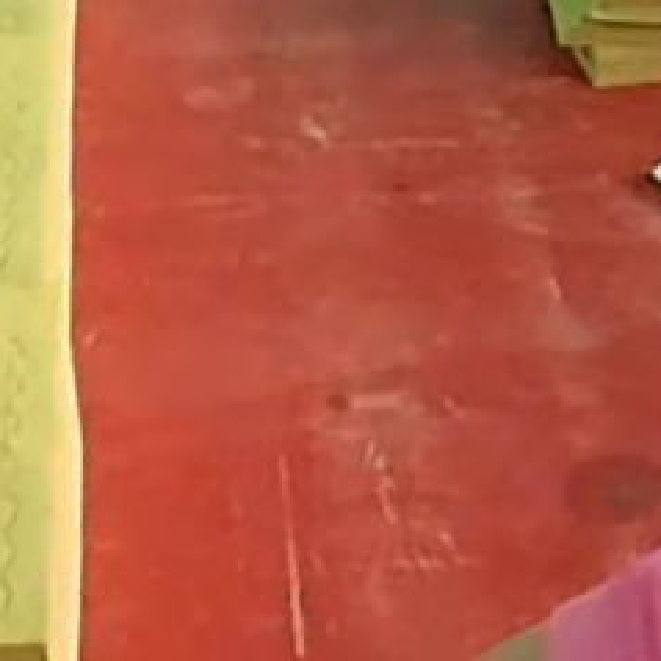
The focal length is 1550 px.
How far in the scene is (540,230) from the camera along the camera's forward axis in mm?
815

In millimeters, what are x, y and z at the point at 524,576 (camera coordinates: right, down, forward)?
(80, 102, 650)

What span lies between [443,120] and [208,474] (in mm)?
280

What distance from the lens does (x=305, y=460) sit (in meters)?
0.694

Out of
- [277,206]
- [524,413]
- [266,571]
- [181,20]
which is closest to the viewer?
[266,571]

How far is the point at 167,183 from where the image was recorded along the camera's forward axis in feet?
2.688

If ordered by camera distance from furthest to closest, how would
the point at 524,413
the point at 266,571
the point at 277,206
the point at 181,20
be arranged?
the point at 181,20, the point at 277,206, the point at 524,413, the point at 266,571

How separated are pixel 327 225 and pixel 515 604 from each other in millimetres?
256

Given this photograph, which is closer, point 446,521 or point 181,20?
point 446,521

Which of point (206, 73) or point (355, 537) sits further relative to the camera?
point (206, 73)

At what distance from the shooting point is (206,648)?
63.7 centimetres

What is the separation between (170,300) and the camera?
769mm

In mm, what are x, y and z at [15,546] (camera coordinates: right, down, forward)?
(-109, 75, 537)

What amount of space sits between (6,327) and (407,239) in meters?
0.272

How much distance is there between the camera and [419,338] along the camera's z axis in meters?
0.761

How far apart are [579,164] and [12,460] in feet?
1.370

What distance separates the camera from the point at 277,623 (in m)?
0.646

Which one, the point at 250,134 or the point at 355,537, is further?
the point at 250,134

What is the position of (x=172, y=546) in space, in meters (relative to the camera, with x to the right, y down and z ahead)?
(-0.068, 0.093, 0.673)

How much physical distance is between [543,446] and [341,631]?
0.479 feet

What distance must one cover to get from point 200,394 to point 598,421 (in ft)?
0.611

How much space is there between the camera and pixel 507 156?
860 millimetres

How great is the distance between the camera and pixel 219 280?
0.785 m
